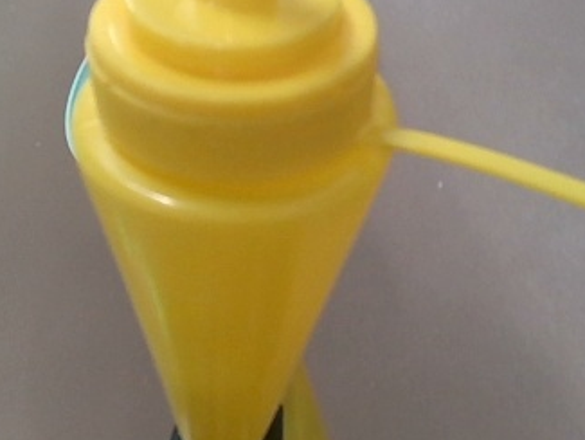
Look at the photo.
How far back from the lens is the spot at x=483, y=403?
257 mm
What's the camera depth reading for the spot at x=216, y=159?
94 mm
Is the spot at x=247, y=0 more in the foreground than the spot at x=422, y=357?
yes
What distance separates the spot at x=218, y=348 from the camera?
114 mm
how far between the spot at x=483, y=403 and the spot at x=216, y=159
196 mm
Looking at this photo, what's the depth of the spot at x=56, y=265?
415 mm
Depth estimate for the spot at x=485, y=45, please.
344 mm
